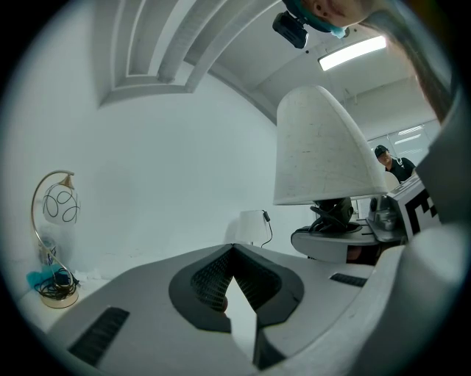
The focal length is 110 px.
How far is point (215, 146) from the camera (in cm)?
76.3
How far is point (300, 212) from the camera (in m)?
1.651
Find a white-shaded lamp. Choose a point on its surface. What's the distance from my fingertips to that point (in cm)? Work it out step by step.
Where the fingertips would meet: at (243, 239), depth ~ 11.0 cm
White-shaded lamp: at (252, 230), depth ~ 59.5 cm
Forward = object depth - fingertip depth = 59.5 - 11.0 = 48.5 cm
Right of the fingertips ~ 8.4 cm
Down from the fingertips ~ 17.8 cm
Distance = sqrt(forward**2 + right**2 + down**2) = sqrt(48.5**2 + 8.4**2 + 17.8**2) = 52.3 cm
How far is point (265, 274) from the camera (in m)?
0.061
